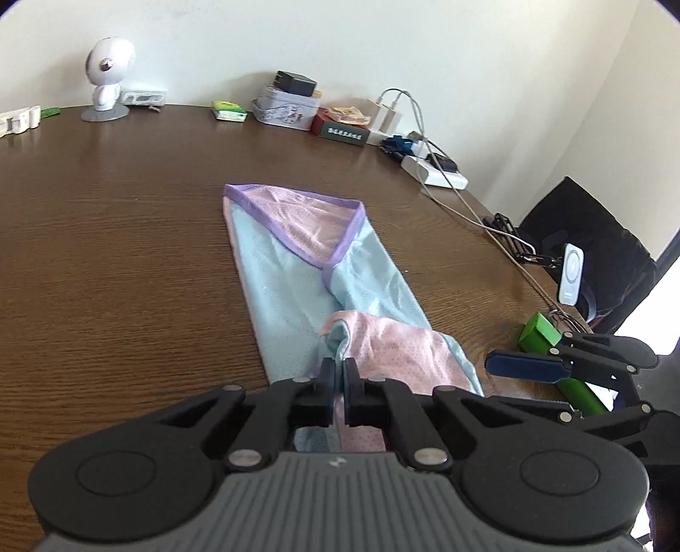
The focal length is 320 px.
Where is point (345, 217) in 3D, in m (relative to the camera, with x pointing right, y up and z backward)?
(0.007, 0.074, -0.332)

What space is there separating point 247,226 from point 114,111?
35.5 centimetres

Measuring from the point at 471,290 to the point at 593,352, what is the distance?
19.0 cm

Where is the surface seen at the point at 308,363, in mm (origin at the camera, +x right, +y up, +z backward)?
(-19, -47, -192)

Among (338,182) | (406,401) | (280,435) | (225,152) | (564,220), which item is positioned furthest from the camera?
(564,220)

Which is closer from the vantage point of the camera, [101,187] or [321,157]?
[101,187]

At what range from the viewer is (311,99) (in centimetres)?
49.6

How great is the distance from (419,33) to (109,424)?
0.787 m

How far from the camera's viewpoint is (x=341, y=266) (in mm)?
265

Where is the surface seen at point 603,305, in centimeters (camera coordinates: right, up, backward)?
(71.3, -4.8, -63.5)

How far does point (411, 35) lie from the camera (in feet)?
1.665

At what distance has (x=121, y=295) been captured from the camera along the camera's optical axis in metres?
0.176

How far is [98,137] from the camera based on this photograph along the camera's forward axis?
0.294 m

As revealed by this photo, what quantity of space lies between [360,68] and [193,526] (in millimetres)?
707

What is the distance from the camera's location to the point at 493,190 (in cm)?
101.1

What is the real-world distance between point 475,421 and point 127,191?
0.321 meters

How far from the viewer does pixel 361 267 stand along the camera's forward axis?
28.6 cm

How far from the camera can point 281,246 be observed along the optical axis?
0.875 feet

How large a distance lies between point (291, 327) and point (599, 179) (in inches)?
52.33

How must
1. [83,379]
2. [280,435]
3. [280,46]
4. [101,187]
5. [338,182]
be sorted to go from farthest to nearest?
1. [280,46]
2. [338,182]
3. [101,187]
4. [83,379]
5. [280,435]

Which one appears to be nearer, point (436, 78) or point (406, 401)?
point (406, 401)

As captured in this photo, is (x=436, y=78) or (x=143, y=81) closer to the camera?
(x=143, y=81)

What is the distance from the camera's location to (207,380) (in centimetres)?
16.5
